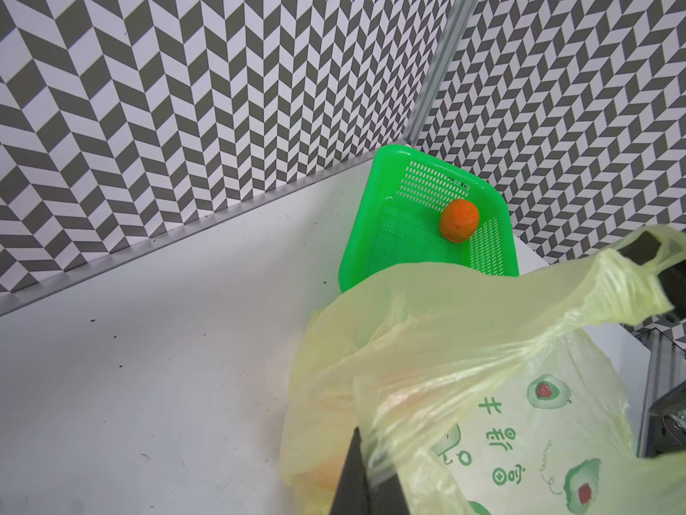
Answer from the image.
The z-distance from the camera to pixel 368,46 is 48.7 centimetres.
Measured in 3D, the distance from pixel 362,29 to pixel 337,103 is 10.3 centimetres.
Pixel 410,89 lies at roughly 64.7 centimetres from the camera.
